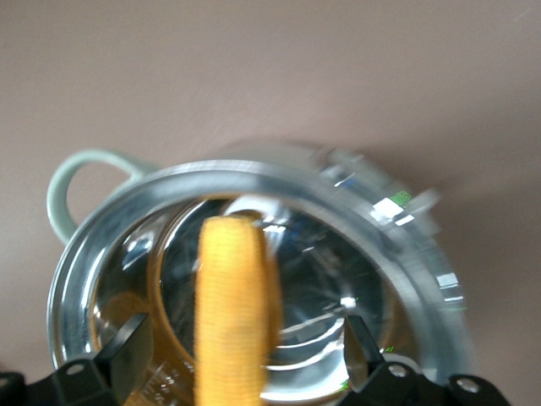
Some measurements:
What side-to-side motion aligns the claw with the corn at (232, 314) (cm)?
Left 1.0cm.

